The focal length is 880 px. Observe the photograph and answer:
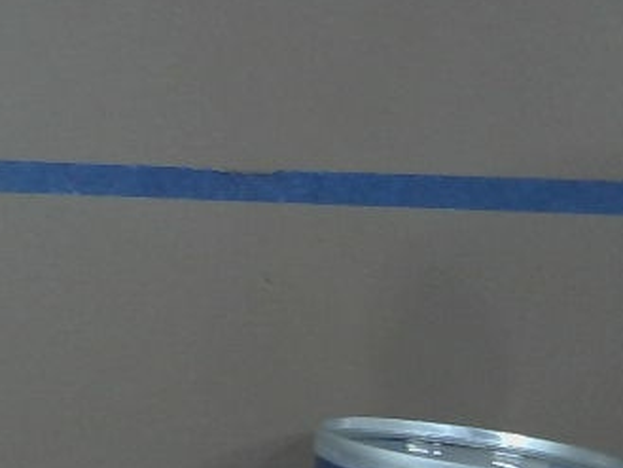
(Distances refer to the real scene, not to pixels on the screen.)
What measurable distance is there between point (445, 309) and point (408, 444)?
0.041 meters

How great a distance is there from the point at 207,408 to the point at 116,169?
77mm

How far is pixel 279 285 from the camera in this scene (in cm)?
26.4

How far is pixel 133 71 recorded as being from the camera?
0.878 feet

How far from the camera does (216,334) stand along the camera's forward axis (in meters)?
0.262

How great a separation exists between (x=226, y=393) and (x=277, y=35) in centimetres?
11.0

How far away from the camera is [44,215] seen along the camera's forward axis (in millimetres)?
262

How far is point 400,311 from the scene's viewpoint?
0.265 m

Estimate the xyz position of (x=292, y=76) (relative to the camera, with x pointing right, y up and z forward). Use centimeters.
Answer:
(-0.6, 4.8, 26.9)

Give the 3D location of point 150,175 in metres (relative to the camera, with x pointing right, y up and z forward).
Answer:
(-0.049, 0.018, 0.265)

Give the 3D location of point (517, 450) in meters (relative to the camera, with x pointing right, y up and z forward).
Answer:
(0.057, -0.060, 0.256)

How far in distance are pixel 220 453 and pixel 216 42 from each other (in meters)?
0.124

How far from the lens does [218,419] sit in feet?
0.852

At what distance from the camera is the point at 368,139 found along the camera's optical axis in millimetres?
269

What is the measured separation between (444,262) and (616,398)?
0.201 feet

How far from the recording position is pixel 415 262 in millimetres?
266

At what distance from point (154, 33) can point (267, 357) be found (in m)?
0.106

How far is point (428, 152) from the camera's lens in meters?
0.269
